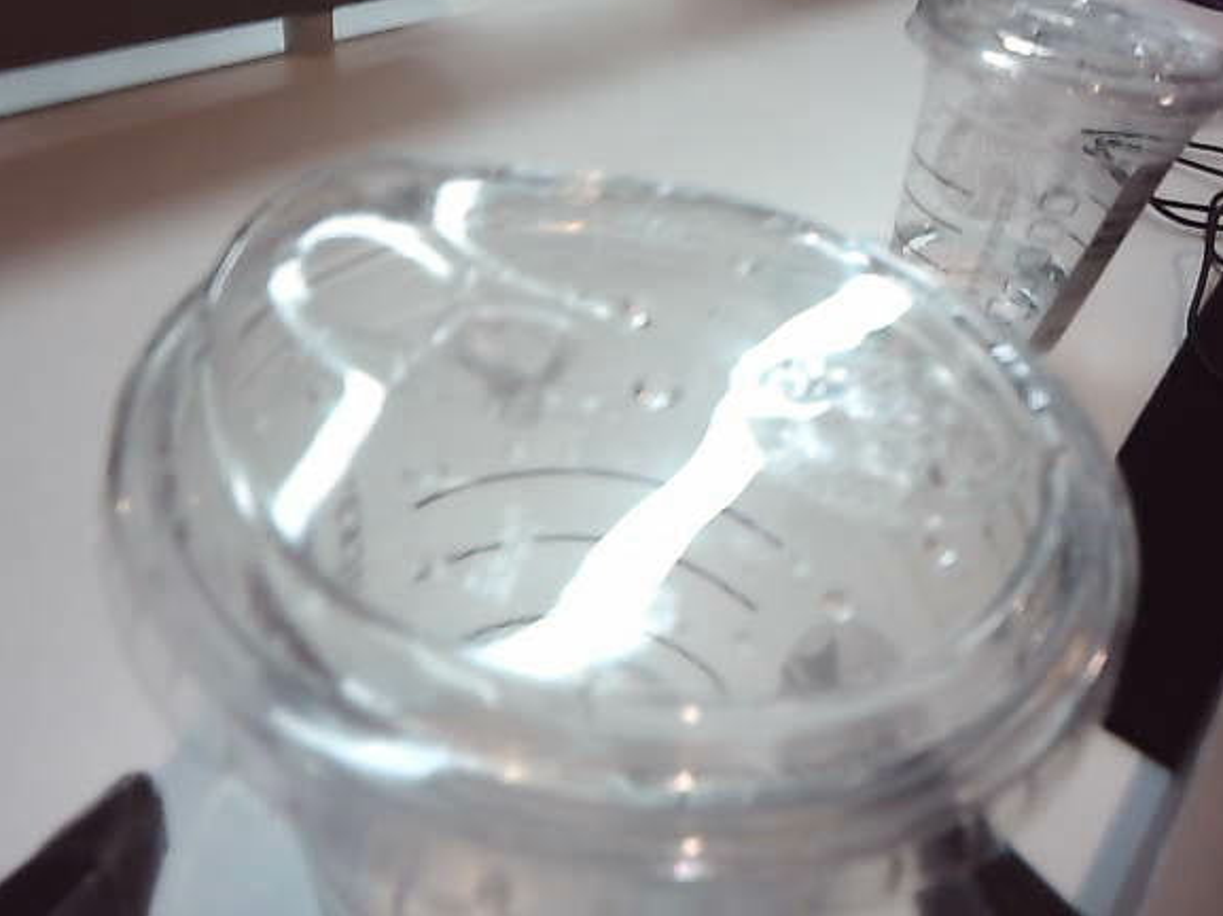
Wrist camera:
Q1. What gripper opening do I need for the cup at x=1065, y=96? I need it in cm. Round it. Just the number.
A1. 8

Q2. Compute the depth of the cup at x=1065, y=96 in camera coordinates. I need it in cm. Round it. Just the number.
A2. 27

